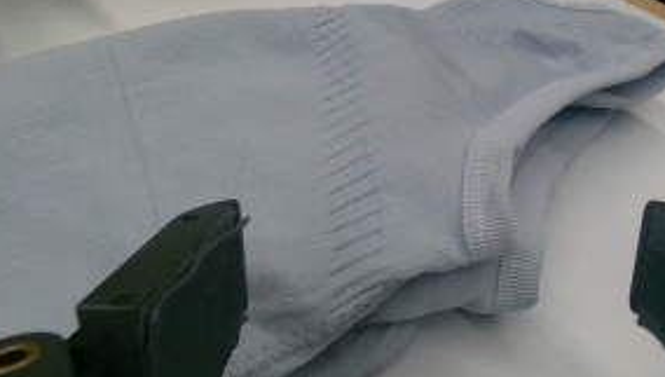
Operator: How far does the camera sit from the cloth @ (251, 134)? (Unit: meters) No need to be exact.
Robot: ~0.16m.
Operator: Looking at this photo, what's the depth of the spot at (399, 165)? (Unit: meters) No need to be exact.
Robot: ~0.15m.
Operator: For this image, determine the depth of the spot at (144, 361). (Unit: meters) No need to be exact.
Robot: ~0.06m.
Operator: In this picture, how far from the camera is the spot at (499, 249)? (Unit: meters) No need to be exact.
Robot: ~0.13m.
